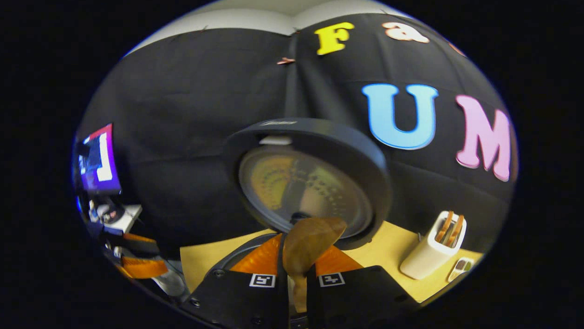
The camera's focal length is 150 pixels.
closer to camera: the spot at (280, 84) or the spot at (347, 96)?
The spot at (347, 96) is closer to the camera.

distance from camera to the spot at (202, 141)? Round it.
69 cm, roughly.

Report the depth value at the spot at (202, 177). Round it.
I'd say 70 cm.

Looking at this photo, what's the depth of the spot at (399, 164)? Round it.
About 55 cm.

